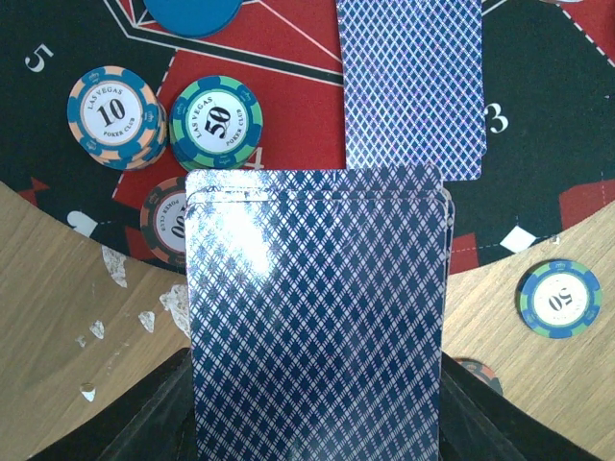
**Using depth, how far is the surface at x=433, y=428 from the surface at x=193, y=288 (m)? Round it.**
0.06

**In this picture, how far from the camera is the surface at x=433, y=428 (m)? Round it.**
0.08

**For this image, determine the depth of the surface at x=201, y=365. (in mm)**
75

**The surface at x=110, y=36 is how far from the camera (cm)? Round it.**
18

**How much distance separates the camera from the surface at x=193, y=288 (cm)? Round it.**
7

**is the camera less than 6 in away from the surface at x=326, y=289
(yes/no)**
yes

